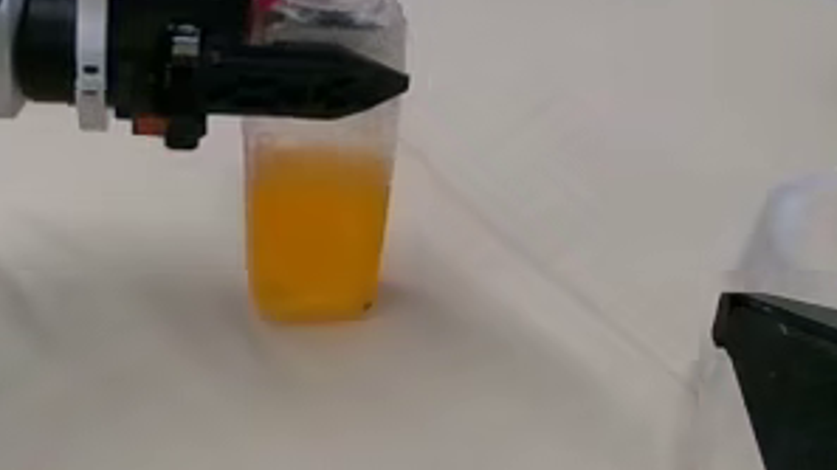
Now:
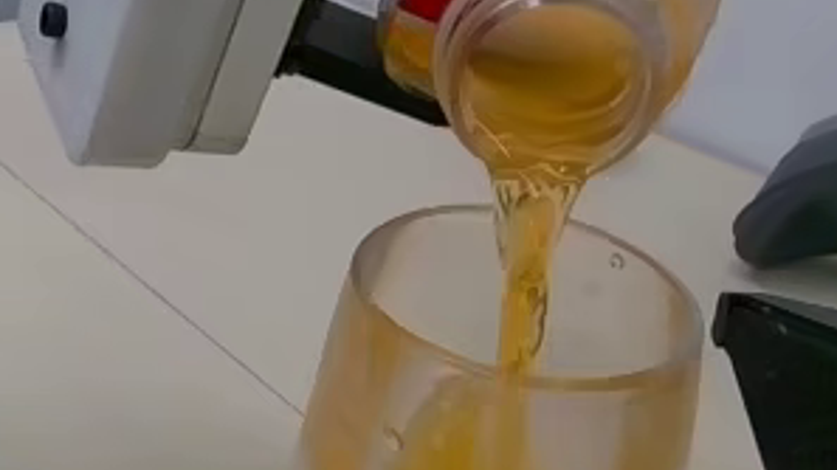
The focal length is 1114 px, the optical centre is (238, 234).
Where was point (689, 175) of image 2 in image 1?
out of view
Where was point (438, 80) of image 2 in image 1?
moved
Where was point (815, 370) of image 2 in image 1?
on the gripper
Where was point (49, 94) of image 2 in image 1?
moved
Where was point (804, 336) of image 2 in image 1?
on the gripper
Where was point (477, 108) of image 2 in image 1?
moved
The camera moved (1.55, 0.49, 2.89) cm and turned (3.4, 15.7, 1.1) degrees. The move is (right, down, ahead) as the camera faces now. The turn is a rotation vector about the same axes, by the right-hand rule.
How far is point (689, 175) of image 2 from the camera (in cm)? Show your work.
Match in image 1: out of view, so can't triangulate
Depth ≈ 63.5 cm
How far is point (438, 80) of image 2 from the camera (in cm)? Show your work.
Match in image 1: it moved, so can't triangulate
Depth ≈ 19.1 cm
